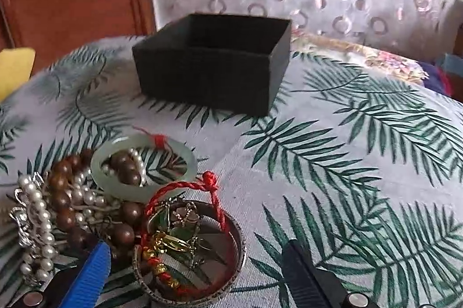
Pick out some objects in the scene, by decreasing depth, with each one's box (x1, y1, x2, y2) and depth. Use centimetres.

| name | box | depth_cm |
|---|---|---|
| black box | [133, 14, 291, 117] | 19.3 |
| jade bangle | [91, 134, 197, 204] | 15.8 |
| red string bracelet | [141, 171, 228, 295] | 14.6 |

